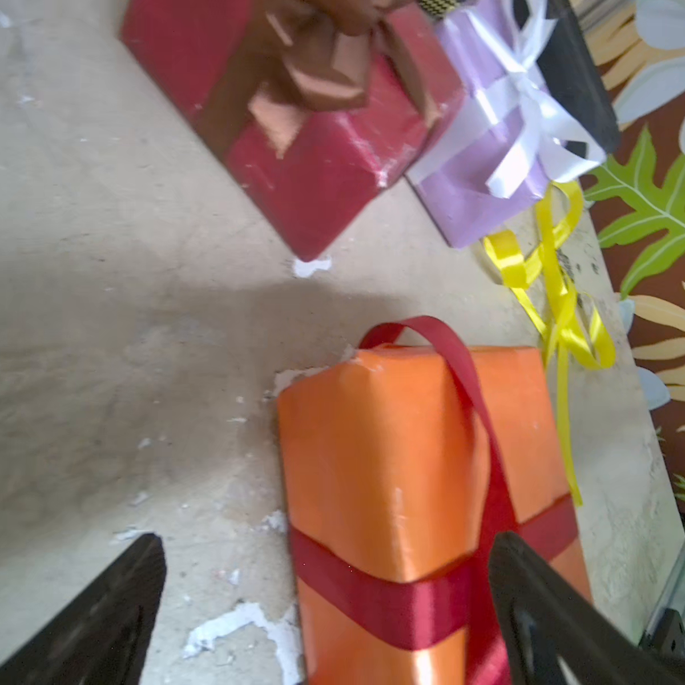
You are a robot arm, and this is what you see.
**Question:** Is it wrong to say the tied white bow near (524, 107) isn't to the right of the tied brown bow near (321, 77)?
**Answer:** Yes.

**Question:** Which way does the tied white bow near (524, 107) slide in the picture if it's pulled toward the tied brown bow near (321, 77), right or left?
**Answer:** Left.

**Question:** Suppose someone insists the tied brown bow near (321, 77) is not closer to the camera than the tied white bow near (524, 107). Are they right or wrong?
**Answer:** Wrong.

